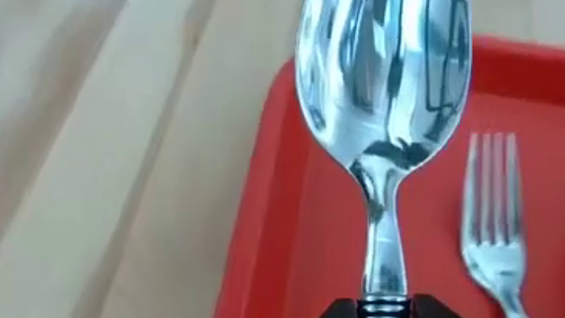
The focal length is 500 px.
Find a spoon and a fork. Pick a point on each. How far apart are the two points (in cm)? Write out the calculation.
Spoon: at (383, 37), depth ≈ 10.7 cm
Fork: at (494, 244), depth ≈ 20.5 cm
Difference across the image ≈ 7.3 cm
Depth difference = 20.5 − 10.7 = 9.8 cm
Straight-line distance = √(difference across the image² + depth difference²) = √(7.3² + 9.8²) = 12.2 cm
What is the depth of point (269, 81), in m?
0.248
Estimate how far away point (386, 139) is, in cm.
10.7
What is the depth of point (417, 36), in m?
0.108
